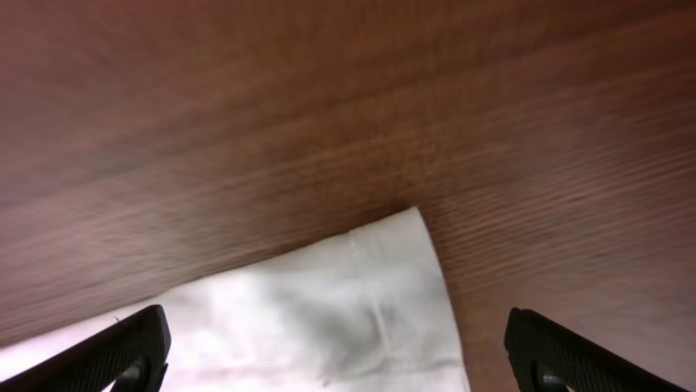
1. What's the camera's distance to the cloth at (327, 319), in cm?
roughly 12.7 cm
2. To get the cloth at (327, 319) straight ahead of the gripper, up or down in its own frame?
down
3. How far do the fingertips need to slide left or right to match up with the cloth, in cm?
0.6 cm to the left
